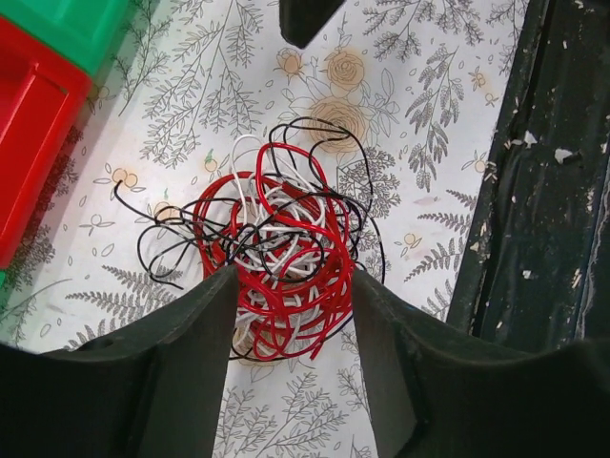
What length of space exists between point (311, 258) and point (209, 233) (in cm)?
6.8

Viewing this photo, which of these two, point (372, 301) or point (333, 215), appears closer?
point (372, 301)

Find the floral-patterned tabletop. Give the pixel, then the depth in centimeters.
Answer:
(429, 114), 26.0 centimeters

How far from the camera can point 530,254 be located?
256 mm

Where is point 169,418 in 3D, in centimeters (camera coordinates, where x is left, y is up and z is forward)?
(2.6, -3.8, 7.5)

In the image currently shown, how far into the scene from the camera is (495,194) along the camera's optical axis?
261 millimetres

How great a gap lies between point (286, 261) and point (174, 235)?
0.079m

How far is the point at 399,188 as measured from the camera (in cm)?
25.1

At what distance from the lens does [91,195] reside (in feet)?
0.775

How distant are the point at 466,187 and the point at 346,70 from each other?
116 millimetres

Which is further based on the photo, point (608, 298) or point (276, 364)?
point (608, 298)

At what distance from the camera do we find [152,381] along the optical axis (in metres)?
0.066

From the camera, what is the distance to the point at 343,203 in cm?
24.3

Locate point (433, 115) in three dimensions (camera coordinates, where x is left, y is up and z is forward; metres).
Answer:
(-0.095, 0.081, 0.260)

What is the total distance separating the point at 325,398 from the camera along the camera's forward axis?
0.759 ft

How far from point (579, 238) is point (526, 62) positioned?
133 mm

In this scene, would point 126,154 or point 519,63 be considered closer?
point 126,154

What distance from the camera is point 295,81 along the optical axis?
0.255 meters
